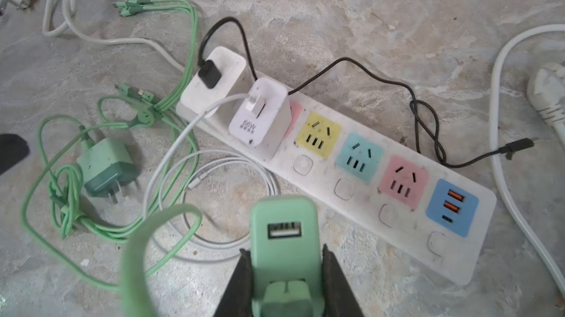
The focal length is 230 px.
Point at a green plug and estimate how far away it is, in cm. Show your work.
Location: (282, 233)
Edges: (251, 260), (321, 259)
Size in pixels = sqrt((321 - 251)^2 + (260 - 259)^2) = 70 px
Real size ≈ 2.5 cm
Depth = focal length * real size / size in pixels = 230 * 2.5 / 70 = 8.2 cm
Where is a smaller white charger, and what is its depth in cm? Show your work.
Location: (259, 120)
Edges: (247, 145), (284, 85)
Size in pixels = sqrt((284 - 247)^2 + (145 - 85)^2) = 70 px
Real size ≈ 5.2 cm
Depth = focal length * real size / size in pixels = 230 * 5.2 / 70 = 17.1 cm
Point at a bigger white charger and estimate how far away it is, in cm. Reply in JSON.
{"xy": [229, 63], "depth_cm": 18.8}
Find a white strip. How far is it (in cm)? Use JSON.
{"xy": [365, 197], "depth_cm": 20.8}
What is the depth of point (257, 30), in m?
0.294
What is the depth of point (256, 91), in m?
0.185
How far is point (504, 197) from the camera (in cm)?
21.9
